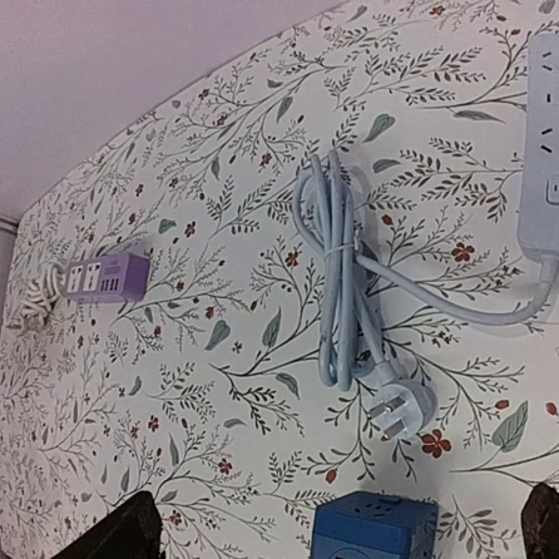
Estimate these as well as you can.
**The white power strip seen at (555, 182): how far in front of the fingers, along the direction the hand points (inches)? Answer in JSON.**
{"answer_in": 6.8}

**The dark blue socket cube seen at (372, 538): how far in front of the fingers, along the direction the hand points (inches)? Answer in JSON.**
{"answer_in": 2.7}

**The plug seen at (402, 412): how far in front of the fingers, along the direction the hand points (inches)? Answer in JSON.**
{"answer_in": 5.3}

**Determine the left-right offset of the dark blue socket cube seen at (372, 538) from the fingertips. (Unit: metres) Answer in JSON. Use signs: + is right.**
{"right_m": 0.018}

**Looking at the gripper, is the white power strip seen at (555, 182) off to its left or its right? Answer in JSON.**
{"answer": "right"}

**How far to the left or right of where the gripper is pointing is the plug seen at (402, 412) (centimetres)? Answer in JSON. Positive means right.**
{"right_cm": 3.9}

